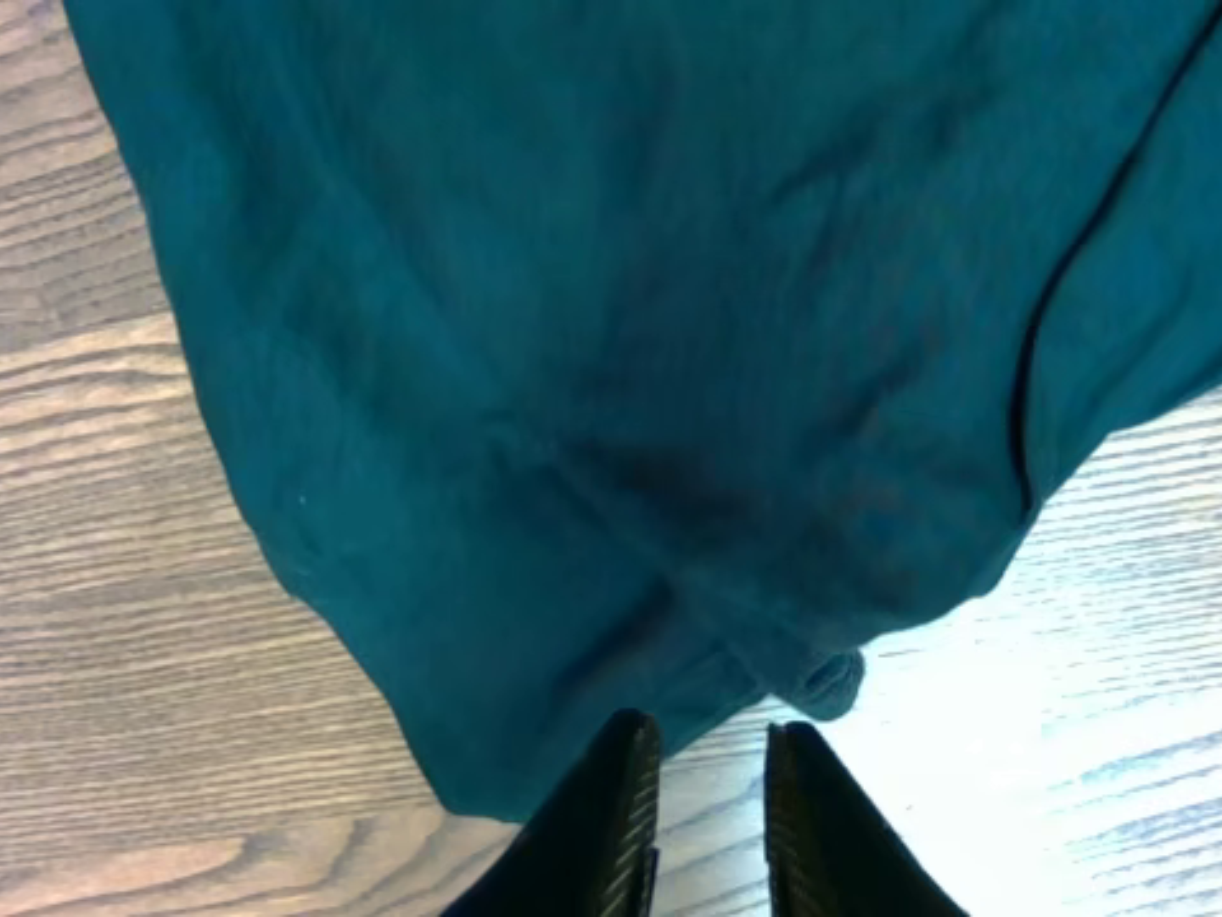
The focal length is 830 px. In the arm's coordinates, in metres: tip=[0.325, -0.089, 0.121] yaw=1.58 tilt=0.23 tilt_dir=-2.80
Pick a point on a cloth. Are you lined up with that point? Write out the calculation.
Cloth: at (683, 291)
Spot straight below the gripper: (751, 476)
Offset right in the picture: about -0.018 m
Offset up in the picture: about 0.047 m
Picture right, in the arm's axes = (cos(yaw), sin(yaw)) = (cos(1.58), sin(1.58)) = (-0.009, 1.000)
Picture up, in the arm's axes = (-sin(yaw), cos(yaw)) = (-1.000, -0.009)
Move = offset right * picture right + offset up * picture up = -0.018 * (-0.009, 1.000) + 0.047 * (-1.000, -0.009) = (-0.047, -0.018) m
Goal = tip + move = (0.325, -0.089) + (-0.047, -0.018) = (0.278, -0.107) m
Distance to move = sqrt((-0.047)^2 + (-0.018)^2) = 0.050 m
Lined up (within 0.02 m)? 0.050 >= 0.02, so no
